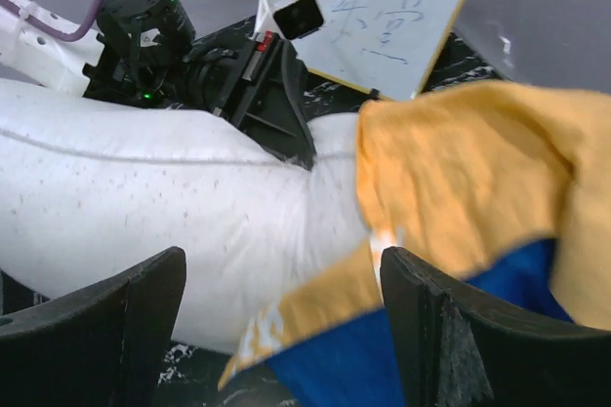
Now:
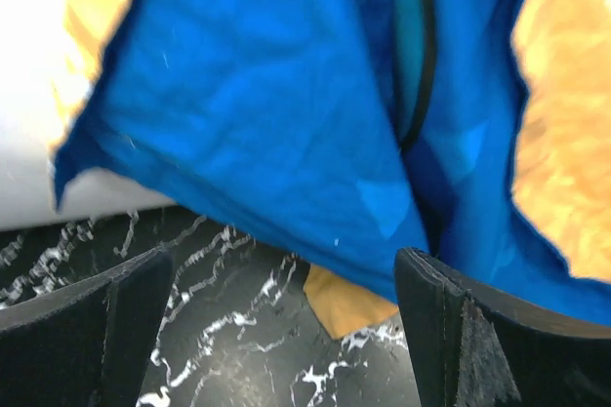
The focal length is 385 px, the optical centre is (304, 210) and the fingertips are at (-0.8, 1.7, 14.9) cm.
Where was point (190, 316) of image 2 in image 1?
out of view
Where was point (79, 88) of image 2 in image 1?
[272, 344]
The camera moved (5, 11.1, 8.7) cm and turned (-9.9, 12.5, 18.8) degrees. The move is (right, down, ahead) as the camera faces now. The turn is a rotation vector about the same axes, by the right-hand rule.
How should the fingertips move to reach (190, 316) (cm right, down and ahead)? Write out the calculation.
Match in image 1: out of view, so can't triangulate
Depth ~ 35.4 cm
Right of the camera = (x - centre x) * depth / focal length = (190 - 304) * 35.4 / 385 = -10.5 cm
Down from the camera = (y - centre y) * depth / focal length = (316 - 210) * 35.4 / 385 = 9.7 cm
Offset = (right, down, depth) - fingertips = (-10.5, 9.7, 35.4) - (-0.8, 1.7, 14.9) = (-9.7, 8.0, 20.5) cm
Between the fingers? no
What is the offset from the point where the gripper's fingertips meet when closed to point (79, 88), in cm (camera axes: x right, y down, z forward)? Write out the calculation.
Match in image 1: (272, 344)
Lens distortion: small
Corrected for the turn = (272, 344) rotated by (9.9, -12.5, -18.8) degrees = (224, 293)
Parallax in y = 293 - 88 = 205 px
Pixels from centre = 293 - 210 = 83 px
Depth = (focal length * move down - pixels from centre * move ahead) / parallax = (385 * 11.1 - 83 * 8.7) / 205 = (4273.5 - 722.1) / 205 = 3551.4 / 205 = 17.3 cm
Right of the camera = (x - centre x) * depth / focal length = (79 - 304) * 17.3 / 385 = -10.1 cm
Down from the camera = (y - centre y) * depth / focal length = (88 - 210) * 17.3 / 385 = -5.5 cm
Offset = (right, down, depth) - fingertips = (-10.1, -5.5, 17.3) - (-0.8, 1.7, 14.9) = (-9.3, -7.2, 2.4) cm
Between the fingers? no
